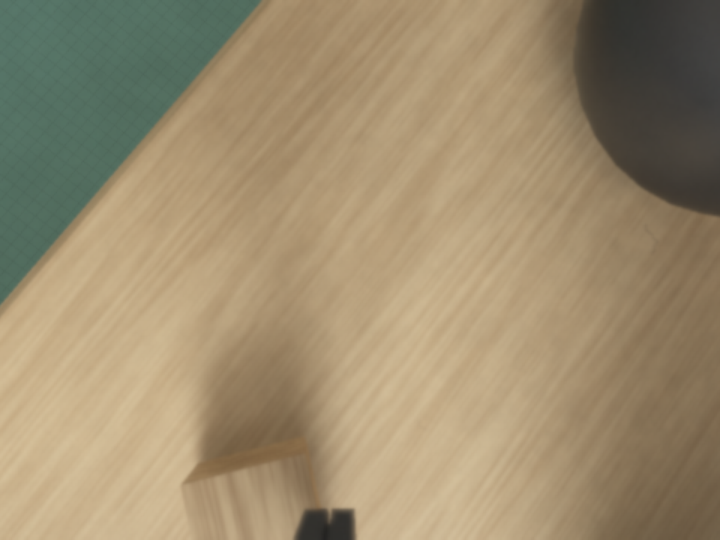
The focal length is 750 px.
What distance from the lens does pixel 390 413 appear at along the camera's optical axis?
0.455 ft

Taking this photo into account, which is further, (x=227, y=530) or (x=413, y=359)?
(x=413, y=359)

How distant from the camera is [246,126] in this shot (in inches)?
5.55

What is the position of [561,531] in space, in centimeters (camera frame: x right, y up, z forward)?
(3.8, -4.9, 13.9)

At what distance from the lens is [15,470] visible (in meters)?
0.133

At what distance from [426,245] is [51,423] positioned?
0.074m

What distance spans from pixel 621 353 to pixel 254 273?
0.236ft

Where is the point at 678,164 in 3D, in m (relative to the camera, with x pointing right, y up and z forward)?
(0.048, 0.016, 0.110)

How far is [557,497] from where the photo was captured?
0.459 feet

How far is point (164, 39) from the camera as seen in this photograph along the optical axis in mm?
929

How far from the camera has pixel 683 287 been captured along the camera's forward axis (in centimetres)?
14.5

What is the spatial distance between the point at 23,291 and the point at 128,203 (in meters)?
0.024

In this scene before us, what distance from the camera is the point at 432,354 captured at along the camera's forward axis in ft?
0.460

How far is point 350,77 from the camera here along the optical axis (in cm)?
14.3

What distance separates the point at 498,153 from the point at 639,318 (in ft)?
0.139
